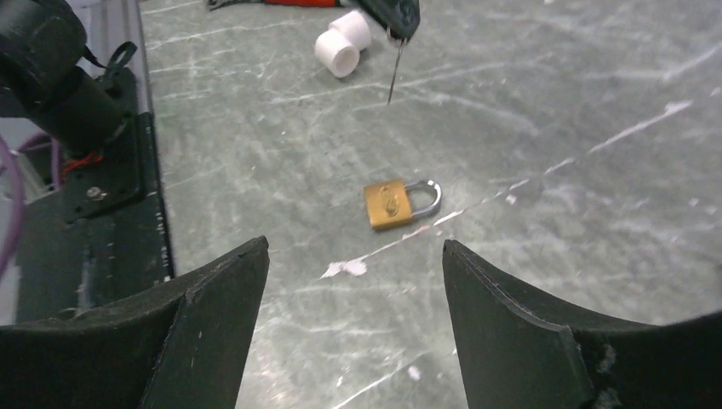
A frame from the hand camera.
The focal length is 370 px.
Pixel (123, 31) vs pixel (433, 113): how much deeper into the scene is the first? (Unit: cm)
Approximately 15.0 centimeters
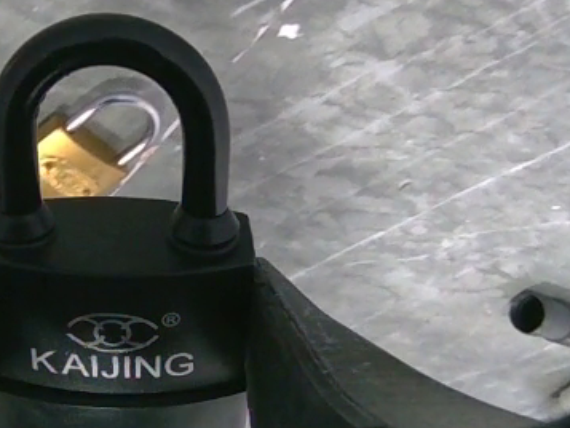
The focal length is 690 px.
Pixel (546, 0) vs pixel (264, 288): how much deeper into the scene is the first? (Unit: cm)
Approximately 13.9 centimeters
